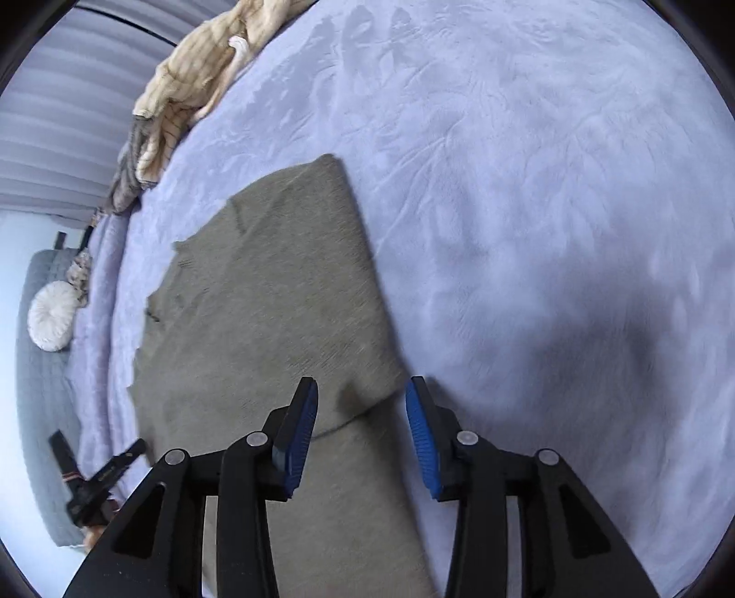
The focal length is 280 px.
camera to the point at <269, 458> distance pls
7.1 cm
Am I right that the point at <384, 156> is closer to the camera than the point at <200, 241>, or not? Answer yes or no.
Yes
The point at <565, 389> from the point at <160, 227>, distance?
44.1 cm
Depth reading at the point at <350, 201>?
15.1 cm
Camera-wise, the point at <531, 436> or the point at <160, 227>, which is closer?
The point at <531, 436>
